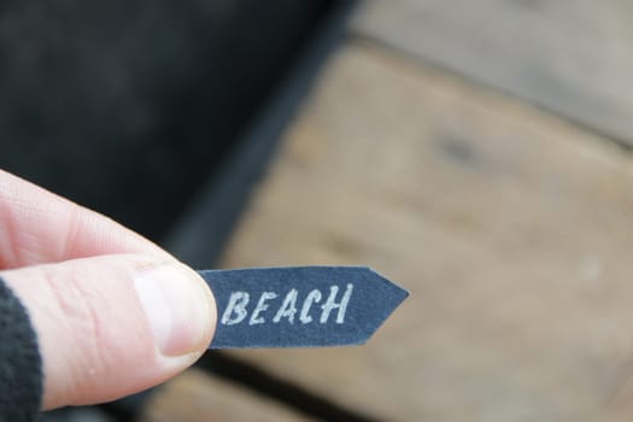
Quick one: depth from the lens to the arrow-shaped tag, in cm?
22.4
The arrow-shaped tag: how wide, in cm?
1.2
